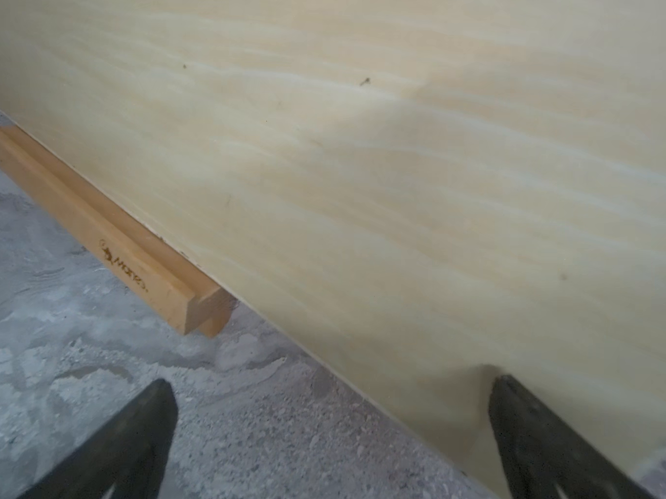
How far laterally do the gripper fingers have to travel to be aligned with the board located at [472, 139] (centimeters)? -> 3.3 to the right
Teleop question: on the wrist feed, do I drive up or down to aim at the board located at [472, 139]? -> up
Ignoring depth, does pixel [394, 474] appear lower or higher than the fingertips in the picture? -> lower
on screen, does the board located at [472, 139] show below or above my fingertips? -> above
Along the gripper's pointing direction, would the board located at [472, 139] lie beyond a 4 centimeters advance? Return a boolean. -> false
